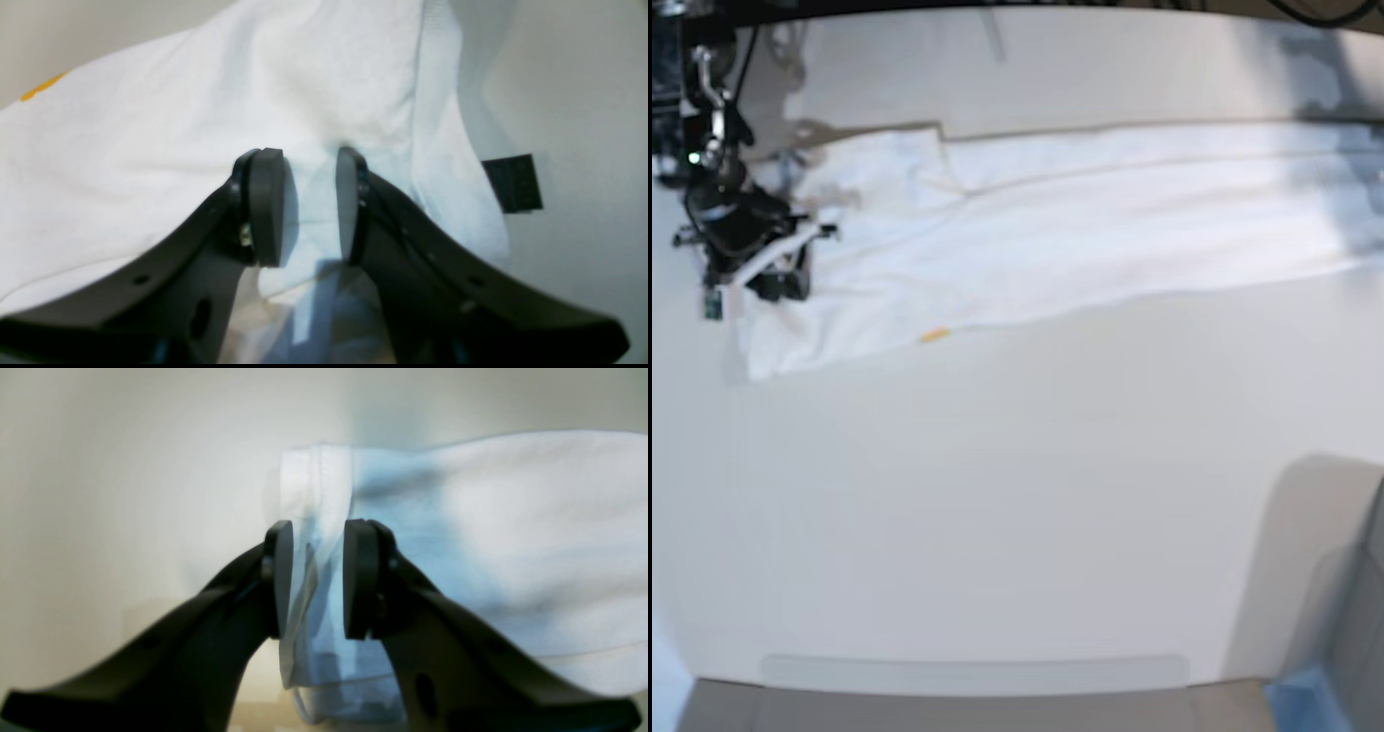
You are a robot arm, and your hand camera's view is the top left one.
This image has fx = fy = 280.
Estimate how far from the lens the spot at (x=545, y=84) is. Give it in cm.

around 11.6 centimetres

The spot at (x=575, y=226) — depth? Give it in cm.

around 10.8 centimetres

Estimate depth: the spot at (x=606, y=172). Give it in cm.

around 10.8 centimetres

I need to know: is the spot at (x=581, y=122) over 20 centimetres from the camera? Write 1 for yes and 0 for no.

0

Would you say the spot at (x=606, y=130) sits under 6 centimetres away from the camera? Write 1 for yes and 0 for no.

0

